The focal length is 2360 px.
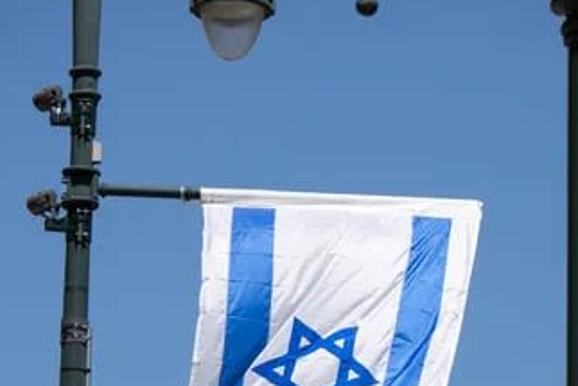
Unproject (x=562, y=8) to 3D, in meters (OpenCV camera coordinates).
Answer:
(1.14, -0.77, 9.87)

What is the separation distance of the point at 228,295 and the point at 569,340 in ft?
19.5

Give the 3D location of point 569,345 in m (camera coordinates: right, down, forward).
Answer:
(1.12, 0.61, 9.36)

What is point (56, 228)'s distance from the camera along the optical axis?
16831mm

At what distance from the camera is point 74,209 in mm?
16721

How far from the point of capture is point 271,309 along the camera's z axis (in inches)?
590

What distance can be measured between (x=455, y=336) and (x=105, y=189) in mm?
3338

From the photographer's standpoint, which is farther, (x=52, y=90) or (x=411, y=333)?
(x=52, y=90)

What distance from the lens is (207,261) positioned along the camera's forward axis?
606 inches

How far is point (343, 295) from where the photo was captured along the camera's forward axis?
49.4ft

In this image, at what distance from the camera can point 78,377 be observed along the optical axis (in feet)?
54.2

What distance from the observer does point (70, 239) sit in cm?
1670

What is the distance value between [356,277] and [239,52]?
2033mm

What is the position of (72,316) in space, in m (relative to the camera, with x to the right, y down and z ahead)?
(-1.51, 0.86, 16.50)

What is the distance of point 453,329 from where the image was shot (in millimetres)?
14908

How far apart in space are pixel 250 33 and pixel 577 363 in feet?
24.0

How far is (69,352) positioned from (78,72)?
2.04 metres

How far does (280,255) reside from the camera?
15232 mm

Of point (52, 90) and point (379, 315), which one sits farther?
point (52, 90)

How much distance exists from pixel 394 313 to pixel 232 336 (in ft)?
3.37
